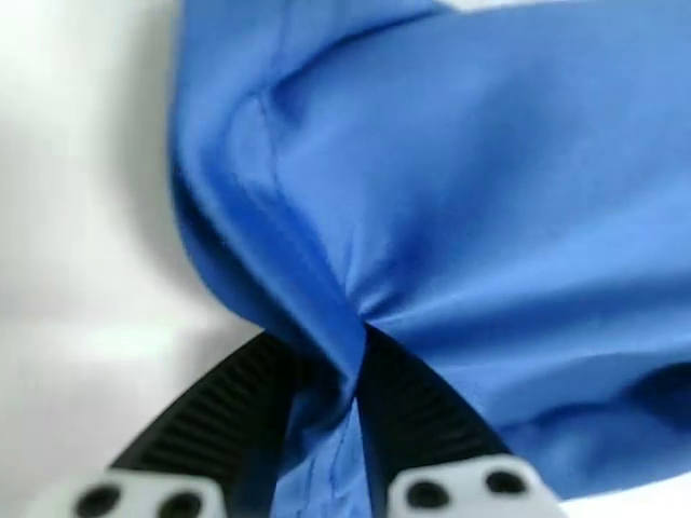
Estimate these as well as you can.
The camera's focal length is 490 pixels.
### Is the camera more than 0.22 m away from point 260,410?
nope

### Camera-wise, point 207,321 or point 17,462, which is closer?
point 207,321

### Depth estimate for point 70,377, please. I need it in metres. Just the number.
0.128

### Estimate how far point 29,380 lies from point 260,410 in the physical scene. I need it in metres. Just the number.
0.073

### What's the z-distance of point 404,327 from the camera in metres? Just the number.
0.131

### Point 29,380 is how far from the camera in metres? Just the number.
0.127

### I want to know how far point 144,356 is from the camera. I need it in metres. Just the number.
0.126

